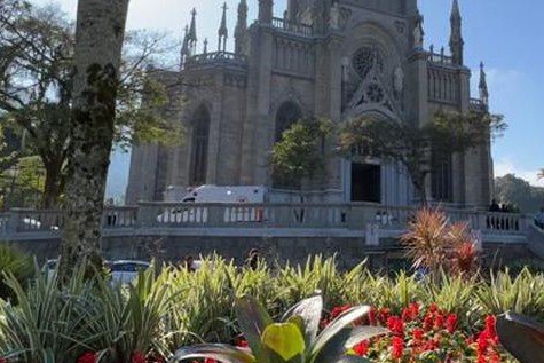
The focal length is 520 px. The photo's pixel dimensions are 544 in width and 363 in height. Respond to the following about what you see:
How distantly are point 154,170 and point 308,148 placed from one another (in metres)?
13.8

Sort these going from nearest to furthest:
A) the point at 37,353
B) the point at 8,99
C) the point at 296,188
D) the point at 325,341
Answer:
the point at 325,341
the point at 37,353
the point at 8,99
the point at 296,188

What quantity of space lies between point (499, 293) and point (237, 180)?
32.8 m

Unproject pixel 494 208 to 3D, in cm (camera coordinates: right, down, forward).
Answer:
(1322, 160, 2943)

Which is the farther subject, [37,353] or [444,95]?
[444,95]

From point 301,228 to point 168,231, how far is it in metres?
4.88

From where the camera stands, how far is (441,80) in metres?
42.9

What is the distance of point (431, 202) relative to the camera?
109ft

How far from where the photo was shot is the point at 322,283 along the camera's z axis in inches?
226

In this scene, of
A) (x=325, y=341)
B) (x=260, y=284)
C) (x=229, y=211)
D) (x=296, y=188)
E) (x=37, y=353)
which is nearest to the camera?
(x=325, y=341)

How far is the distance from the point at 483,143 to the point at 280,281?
97.9 feet

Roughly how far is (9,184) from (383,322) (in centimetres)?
3410

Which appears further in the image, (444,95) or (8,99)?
(444,95)

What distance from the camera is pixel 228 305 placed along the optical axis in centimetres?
475

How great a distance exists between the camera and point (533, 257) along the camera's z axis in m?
20.2

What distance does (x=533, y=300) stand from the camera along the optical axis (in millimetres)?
5518

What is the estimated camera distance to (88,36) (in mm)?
5929

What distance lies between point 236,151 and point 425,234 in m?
29.0

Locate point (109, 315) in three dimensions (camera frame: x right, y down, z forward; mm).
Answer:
(-1195, 1021, 4014)

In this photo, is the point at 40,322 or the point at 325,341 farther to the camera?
the point at 40,322

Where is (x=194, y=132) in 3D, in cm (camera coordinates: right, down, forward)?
(-548, -343, 4087)

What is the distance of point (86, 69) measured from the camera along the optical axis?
5794 mm

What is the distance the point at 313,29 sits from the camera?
41982mm
